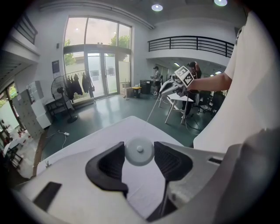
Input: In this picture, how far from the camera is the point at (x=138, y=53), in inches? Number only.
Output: 140.3
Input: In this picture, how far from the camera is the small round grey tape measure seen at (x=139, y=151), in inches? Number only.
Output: 3.4
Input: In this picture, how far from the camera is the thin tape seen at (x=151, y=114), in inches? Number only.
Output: 87.5
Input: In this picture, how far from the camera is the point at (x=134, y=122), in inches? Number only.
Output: 26.9
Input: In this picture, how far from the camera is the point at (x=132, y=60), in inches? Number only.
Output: 143.0
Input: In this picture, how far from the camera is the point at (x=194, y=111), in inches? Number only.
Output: 94.5
